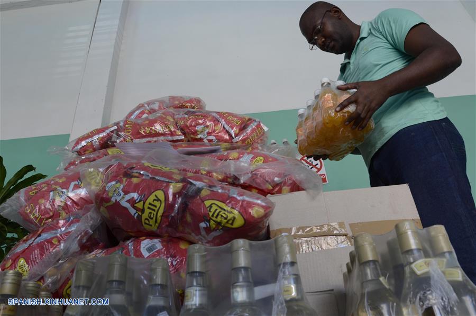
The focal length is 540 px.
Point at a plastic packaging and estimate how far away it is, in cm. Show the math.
Position in the image: (174, 131)
Endpoints: (66, 146), (265, 126)
Apparent size = sqrt((265 - 66)**2 + (146 - 126)**2) = 200 px
Actual size ~ 62.9 cm
Distance from the camera = focal length * actual size / apparent size = 540 * 62.9 / 200 = 169.8 cm
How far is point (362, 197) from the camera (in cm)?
136.2
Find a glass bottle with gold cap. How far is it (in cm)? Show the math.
Position in the image: (195, 283)
Endpoints: (195, 315), (197, 244)
Apparent size = sqrt((197 - 195)**2 + (315 - 244)**2) = 71 px
Actual size ~ 13.2 cm
Distance from the camera = focal length * actual size / apparent size = 540 * 13.2 / 71 = 100.4 cm
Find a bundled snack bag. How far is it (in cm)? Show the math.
Position in the image: (174, 204)
Endpoints: (87, 187), (266, 222)
Apparent size = sqrt((266 - 87)**2 + (222 - 187)**2) = 182 px
Actual size ~ 42.2 cm
Distance from the camera = focal length * actual size / apparent size = 540 * 42.2 / 182 = 125.2 cm
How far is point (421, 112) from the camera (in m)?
1.450
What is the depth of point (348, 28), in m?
1.712
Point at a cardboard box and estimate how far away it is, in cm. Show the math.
Position in the image: (336, 233)
Endpoints: (299, 266), (406, 184)
Apparent size = sqrt((406 - 299)**2 + (266 - 184)**2) = 135 px
Actual size ~ 32.8 cm
Distance from the camera = focal length * actual size / apparent size = 540 * 32.8 / 135 = 131.2 cm
